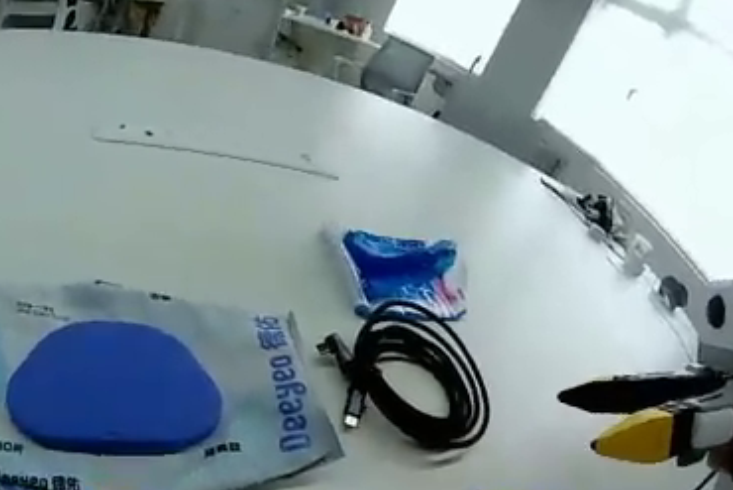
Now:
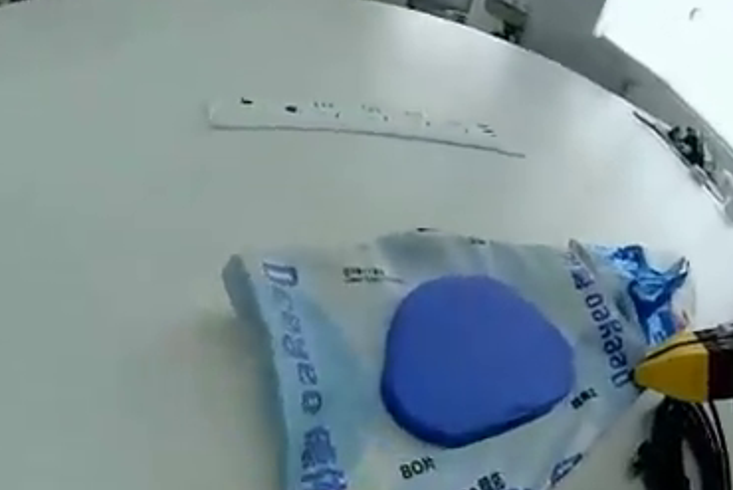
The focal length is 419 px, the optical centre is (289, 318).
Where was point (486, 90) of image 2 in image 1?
[340, 137]
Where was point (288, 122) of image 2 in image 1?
[145, 140]
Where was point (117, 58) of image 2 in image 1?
[59, 90]
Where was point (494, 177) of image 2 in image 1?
[289, 185]
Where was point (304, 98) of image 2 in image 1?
[166, 128]
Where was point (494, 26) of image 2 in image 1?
[439, 107]
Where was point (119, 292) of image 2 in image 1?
[10, 205]
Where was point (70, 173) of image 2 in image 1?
[6, 152]
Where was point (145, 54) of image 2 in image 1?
[78, 90]
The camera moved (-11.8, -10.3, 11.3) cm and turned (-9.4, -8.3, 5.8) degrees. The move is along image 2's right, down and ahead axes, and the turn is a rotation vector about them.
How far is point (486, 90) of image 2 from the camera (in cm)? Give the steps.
Same point in image 1: (340, 137)
Lens distortion: too large to triangulate
Depth ~ 42.9 cm
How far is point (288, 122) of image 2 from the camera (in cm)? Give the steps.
Same point in image 1: (145, 140)
Lens distortion: too large to triangulate
Depth ~ 27.4 cm
